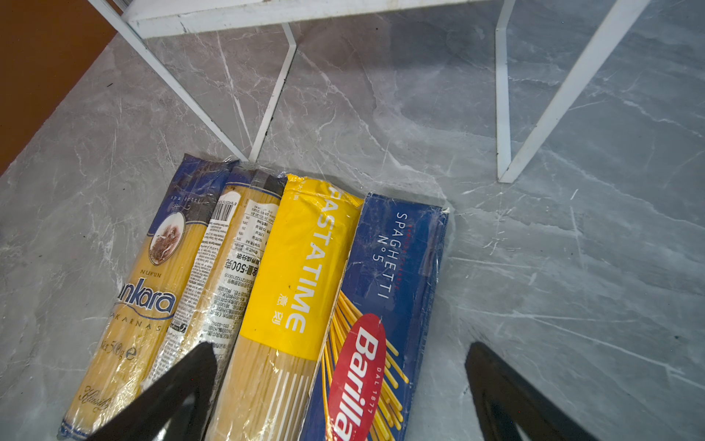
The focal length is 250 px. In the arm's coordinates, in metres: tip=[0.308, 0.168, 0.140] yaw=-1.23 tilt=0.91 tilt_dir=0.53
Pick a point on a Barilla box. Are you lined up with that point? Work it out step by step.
Barilla box: at (373, 348)
Where the gripper would land if lowered vertically: (370, 344)
Gap right in the picture ≈ 0.002 m
Gap up in the picture ≈ -0.002 m
Picture right, in the arm's axes = (cos(yaw), sin(yaw)) = (cos(-1.23), sin(-1.23)) = (0.334, -0.942)
Picture up, in the arm's axes = (-sin(yaw), cos(yaw)) = (0.942, 0.334)
Move = gap right · picture right + gap up · picture up = 0.002 · (0.334, -0.942) + (-0.002) · (0.942, 0.334) = (-0.001, -0.003) m
Goal = tip + move = (0.308, 0.168) + (-0.001, -0.003) = (0.307, 0.165) m
Length of the move = √((-0.001)² + (-0.003)²) = 0.003 m
Lined up (within 0.02 m)? 0.003 < 0.02, so yes
